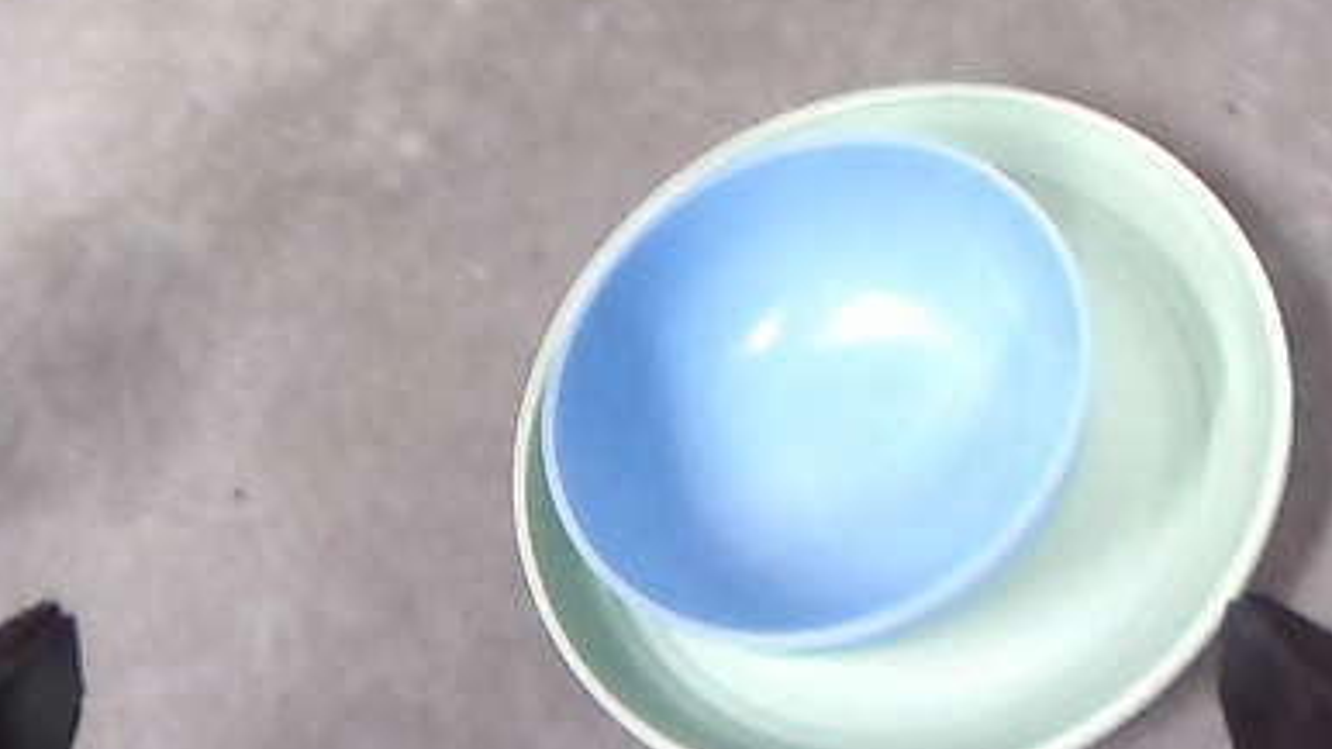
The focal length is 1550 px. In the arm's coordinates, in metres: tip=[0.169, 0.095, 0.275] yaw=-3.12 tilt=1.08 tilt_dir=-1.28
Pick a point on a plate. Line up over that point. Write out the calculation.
Plate: pixel (1174, 453)
Going straight down, the gripper lands: below the image
Error right in the image ≈ 0.022 m
Error up in the image ≈ 0.144 m
Image right, in the arm's axes = (cos(yaw), sin(yaw)) = (cos(-3.12), sin(-3.12)) = (-1.000, -0.022)
Image up, in the arm's axes = (-sin(yaw), cos(yaw)) = (0.022, -1.000)
Move = error right × image right + error up × image up = 0.022 × (-1.000, -0.022) + 0.144 × (0.022, -1.000) = (-0.019, -0.144) m
New position = tip + move = (0.169, 0.095) + (-0.019, -0.144) = (0.150, -0.049) m
Distance to move = √((-0.019)² + (-0.144)²) = 0.145 m
Lined up already (within 0.02 m)? 0.145 ≥ 0.02, so no
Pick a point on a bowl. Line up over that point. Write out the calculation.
Bowl: pixel (823, 384)
Going straight down, the gripper lands: below the image
Error right in the image ≈ -0.065 m
Error up in the image ≈ 0.184 m
Image right, in the arm's axes = (cos(yaw), sin(yaw)) = (cos(-3.12), sin(-3.12)) = (-1.000, -0.022)
Image up, in the arm's axes = (-sin(yaw), cos(yaw)) = (0.022, -1.000)
Move = error right × image right + error up × image up = -0.065 × (-1.000, -0.022) + 0.184 × (0.022, -1.000) = (0.069, -0.183) m
New position = tip + move = (0.169, 0.095) + (0.069, -0.183) = (0.238, -0.088) m
Distance to move = √(0.069² + (-0.183)²) = 0.196 m
Lined up already (within 0.02 m)? 0.196 ≥ 0.02, so no
